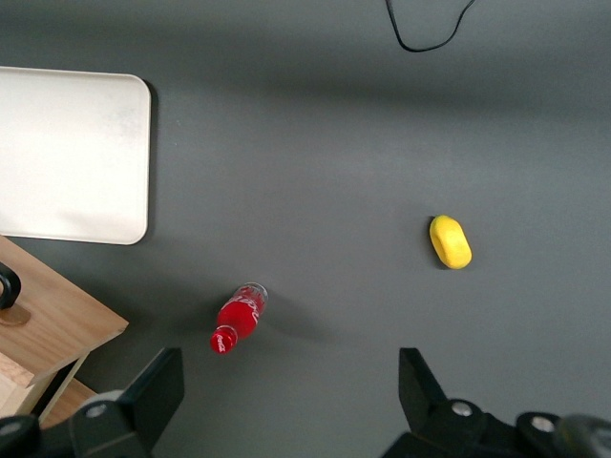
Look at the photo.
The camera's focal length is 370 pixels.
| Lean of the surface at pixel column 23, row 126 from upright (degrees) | 90 |
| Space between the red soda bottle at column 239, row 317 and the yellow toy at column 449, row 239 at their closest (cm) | 26.9 |
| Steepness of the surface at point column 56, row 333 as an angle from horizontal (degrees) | 87 |
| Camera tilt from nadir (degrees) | 6 |
